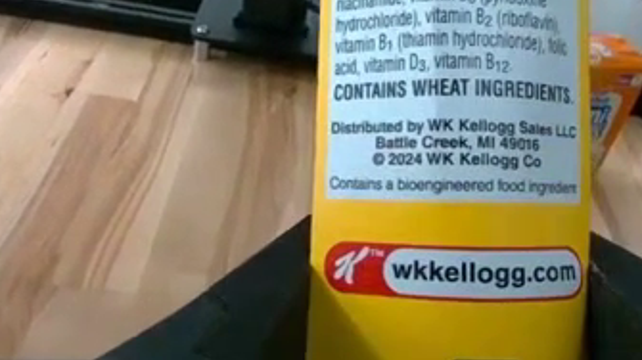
**distance from camera to the surface at (240, 169)?**
432 mm

**how far away is the surface at (246, 249) from the camera in this shot**
381 mm

**Tell me how far into the scene the surface at (39, 140) sits, measured from the camera.**
425 mm

**Who's farther from the camera here, the surface at (18, 171) or the surface at (510, 207)?**
the surface at (18, 171)

**Camera distance of the surface at (152, 79)?**
495 mm

**What's the depth of the surface at (96, 184) in this frame?**
403 mm

